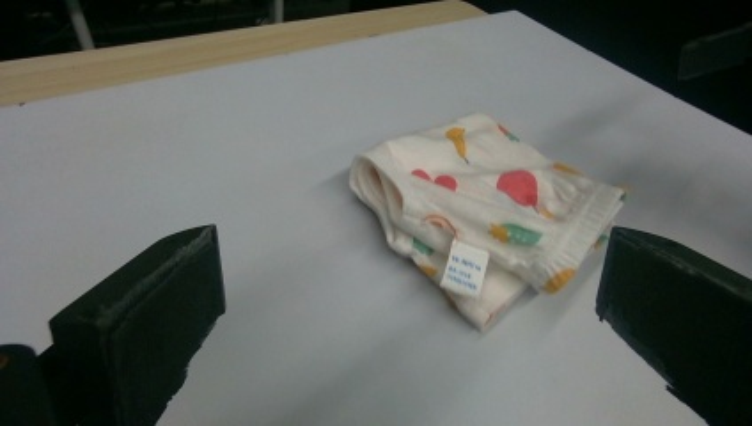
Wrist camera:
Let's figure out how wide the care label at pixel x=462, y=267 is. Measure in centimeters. About 2cm.
